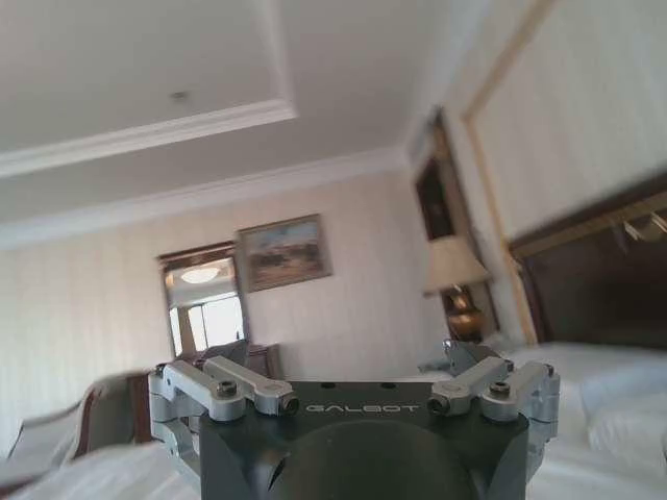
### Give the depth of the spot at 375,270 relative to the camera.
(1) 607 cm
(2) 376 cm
2

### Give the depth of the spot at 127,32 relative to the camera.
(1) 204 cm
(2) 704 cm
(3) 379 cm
1

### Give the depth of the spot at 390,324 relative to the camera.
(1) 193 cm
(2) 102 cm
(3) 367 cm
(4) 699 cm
3

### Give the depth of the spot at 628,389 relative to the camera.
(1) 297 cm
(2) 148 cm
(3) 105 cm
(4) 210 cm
3

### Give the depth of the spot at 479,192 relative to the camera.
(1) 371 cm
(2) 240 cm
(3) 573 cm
2

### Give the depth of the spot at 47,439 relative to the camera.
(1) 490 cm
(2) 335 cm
2

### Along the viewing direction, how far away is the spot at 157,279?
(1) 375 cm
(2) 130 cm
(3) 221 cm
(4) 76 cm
1

